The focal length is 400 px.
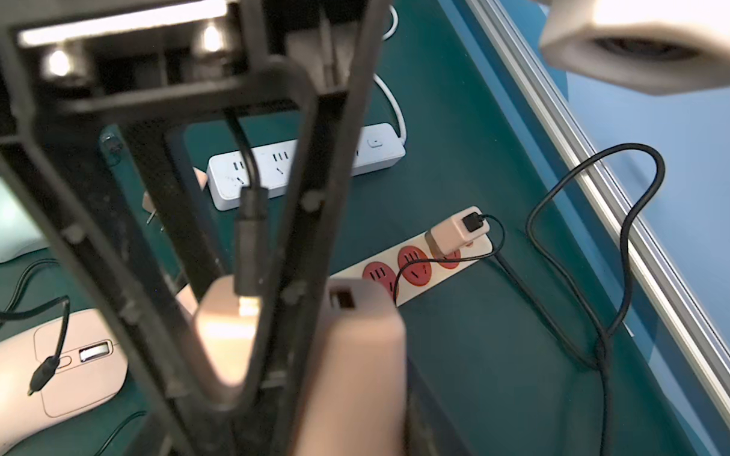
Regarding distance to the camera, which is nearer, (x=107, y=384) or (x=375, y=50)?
(x=375, y=50)

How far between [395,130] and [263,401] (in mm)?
506

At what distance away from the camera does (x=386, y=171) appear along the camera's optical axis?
51.1cm

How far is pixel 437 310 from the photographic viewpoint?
461mm

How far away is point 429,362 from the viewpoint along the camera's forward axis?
432 millimetres

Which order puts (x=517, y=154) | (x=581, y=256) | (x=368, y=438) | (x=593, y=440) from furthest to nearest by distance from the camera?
(x=517, y=154) → (x=581, y=256) → (x=593, y=440) → (x=368, y=438)

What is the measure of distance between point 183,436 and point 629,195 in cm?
61.9

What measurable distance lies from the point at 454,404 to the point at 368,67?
415mm

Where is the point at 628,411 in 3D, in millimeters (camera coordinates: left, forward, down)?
(-273, 537, 177)

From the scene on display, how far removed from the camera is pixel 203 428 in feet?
0.227

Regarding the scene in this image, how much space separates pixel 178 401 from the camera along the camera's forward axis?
0.218 feet

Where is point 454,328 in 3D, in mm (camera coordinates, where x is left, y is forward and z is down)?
(-86, 463, 92)

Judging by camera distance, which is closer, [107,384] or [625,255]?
[107,384]

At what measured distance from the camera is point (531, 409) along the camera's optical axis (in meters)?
0.471

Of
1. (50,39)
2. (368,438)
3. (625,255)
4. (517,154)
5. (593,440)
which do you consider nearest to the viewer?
(50,39)

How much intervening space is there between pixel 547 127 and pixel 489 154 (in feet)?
0.263

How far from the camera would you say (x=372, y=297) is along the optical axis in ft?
0.284

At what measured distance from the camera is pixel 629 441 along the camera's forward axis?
51.8cm

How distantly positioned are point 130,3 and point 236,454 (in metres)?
0.068

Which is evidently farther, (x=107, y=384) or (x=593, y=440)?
(x=593, y=440)

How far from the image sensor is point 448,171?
1.866 feet

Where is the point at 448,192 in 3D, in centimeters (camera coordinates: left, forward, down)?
(-10.2, 55.1, -4.7)

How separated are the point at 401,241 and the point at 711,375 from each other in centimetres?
32.2
